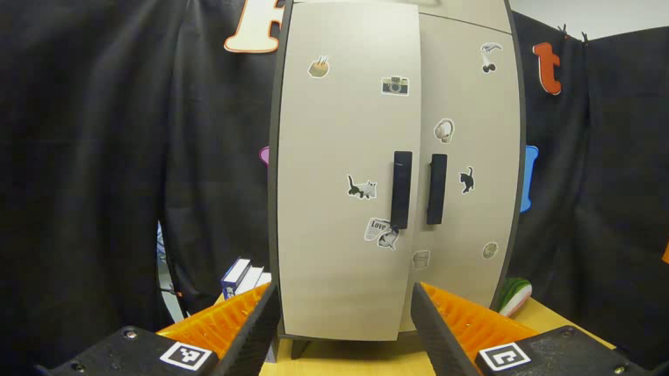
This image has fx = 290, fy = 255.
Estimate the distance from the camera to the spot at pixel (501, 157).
46.5 centimeters
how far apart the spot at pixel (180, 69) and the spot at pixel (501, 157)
88.9 centimeters
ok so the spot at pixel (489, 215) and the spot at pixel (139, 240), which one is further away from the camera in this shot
the spot at pixel (139, 240)
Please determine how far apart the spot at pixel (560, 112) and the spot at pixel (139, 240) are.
155.3 centimeters
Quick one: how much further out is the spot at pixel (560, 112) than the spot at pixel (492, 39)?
40.4 centimeters
